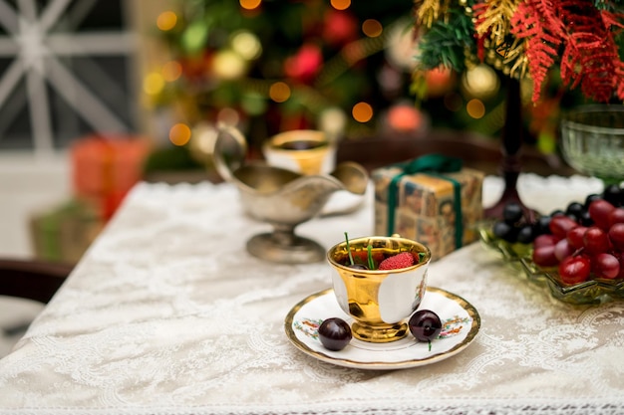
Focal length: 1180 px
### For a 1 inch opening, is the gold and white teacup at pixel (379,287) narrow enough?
no

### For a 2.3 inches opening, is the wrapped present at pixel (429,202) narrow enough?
no

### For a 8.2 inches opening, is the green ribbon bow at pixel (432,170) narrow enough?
yes

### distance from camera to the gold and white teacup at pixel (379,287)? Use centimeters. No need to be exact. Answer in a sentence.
Along the camera's viewing axis, the gold and white teacup at pixel (379,287) is 91 centimeters out.

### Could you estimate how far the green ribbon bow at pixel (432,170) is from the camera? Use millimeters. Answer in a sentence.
The depth of the green ribbon bow at pixel (432,170) is 1136 millimeters.

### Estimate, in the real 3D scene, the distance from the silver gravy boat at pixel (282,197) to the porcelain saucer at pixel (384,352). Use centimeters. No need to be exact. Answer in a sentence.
Going straight from the silver gravy boat at pixel (282,197) to the porcelain saucer at pixel (384,352) covers 24 centimeters.

